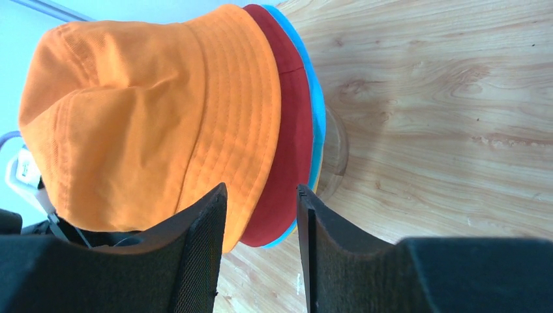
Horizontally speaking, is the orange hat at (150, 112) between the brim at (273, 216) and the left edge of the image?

Yes.

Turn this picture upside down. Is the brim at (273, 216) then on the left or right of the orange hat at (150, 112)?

Left.

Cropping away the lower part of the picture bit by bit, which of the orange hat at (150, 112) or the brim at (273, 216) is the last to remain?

The orange hat.

